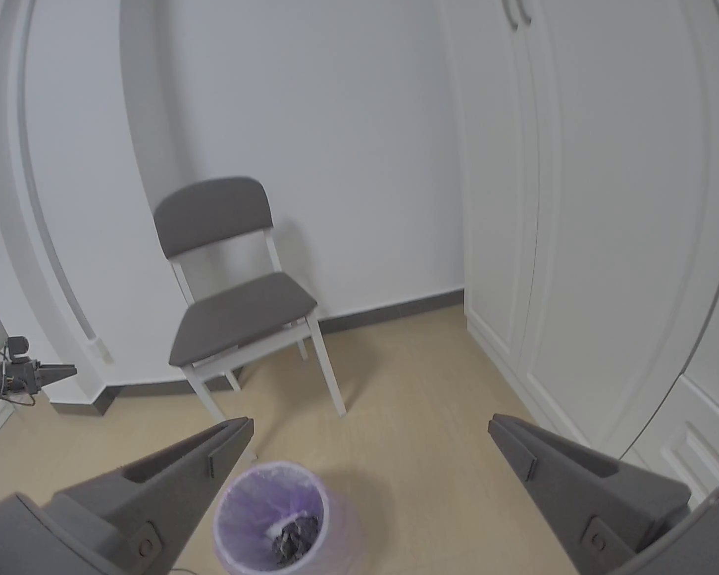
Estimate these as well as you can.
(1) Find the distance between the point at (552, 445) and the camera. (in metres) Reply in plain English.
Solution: The scene depth at the point at (552, 445) is 0.058 meters.
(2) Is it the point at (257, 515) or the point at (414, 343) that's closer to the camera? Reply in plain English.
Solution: The point at (257, 515) and the point at (414, 343) differ in depth, and the closer of them is the point at (257, 515).
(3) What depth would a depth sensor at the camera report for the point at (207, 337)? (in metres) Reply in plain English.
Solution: From the viewpoint of this photo, the point at (207, 337) is 0.561 meters away.
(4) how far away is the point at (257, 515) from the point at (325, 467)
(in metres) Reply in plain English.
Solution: Taking depth into account, the point at (325, 467) and the point at (257, 515) are 0.264 meters apart.
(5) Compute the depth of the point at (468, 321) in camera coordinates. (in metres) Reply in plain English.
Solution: The photo places the point at (468, 321) at a depth of 1.048 meters.
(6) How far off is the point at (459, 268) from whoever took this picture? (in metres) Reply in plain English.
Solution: The photo places the point at (459, 268) at a depth of 1.193 meters.
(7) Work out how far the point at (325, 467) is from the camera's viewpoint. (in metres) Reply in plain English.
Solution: Measured from the camera, the point at (325, 467) is 0.642 meters away.
